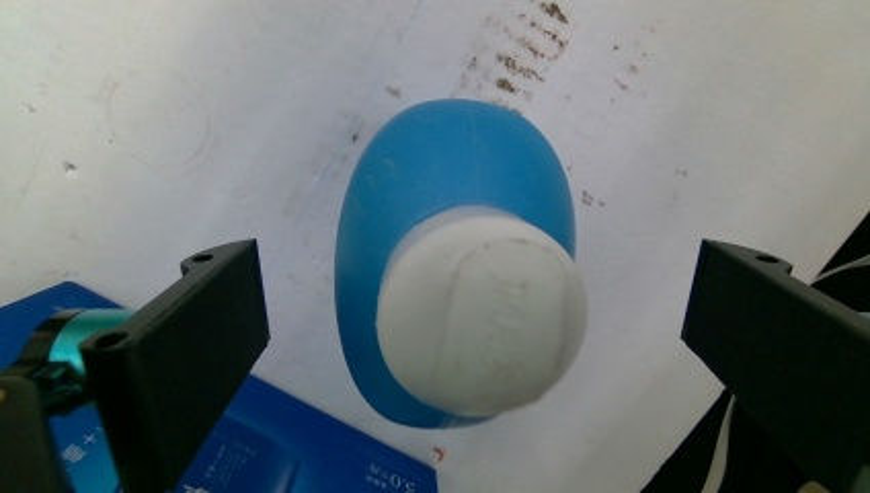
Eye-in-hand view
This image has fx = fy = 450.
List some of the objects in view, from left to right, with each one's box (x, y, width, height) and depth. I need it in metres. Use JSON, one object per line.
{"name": "blue box", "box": [0, 281, 437, 212], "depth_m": 0.231}
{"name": "blue bottle with white cap", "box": [334, 101, 253, 326], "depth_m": 0.068}

